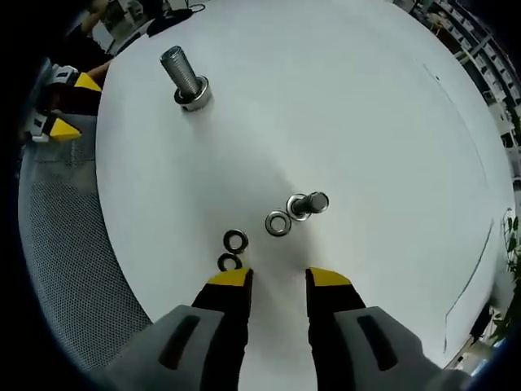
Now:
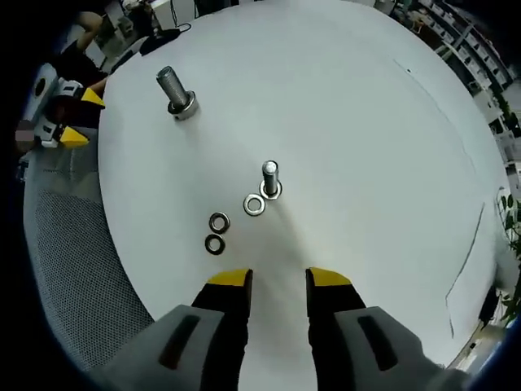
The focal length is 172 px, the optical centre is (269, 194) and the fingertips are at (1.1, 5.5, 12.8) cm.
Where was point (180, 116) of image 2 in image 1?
[189, 106]
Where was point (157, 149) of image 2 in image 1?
[160, 145]
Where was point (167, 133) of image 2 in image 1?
[173, 124]
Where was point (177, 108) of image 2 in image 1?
[185, 97]
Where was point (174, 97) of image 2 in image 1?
[183, 83]
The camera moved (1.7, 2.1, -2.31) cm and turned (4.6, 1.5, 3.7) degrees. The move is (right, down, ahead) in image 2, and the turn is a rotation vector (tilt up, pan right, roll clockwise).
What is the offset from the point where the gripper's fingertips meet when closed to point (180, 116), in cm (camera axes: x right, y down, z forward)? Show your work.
Same point in image 1: (189, 106)
Lens distortion: too large to triangulate
Depth ~ 16.2 cm
Right of the camera ~ -10.2 cm
Down from the camera ~ -8.9 cm
Offset = (right, down, depth) - fingertips = (-10.2, -8.9, 16.2) - (1.1, 5.5, 12.8) = (-11.3, -14.4, 3.4) cm
Would the fingertips close on that exact spot? no
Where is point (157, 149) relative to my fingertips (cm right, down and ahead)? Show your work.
Same point in image 1: (160, 145)
Lens distortion: too large to triangulate
Depth ~ 16.3 cm
Right of the camera ~ -13.0 cm
Down from the camera ~ -5.2 cm
Offset = (right, down, depth) - fingertips = (-13.0, -5.2, 16.3) - (1.1, 5.5, 12.8) = (-14.1, -10.7, 3.5) cm
Would the fingertips close on that exact spot? no
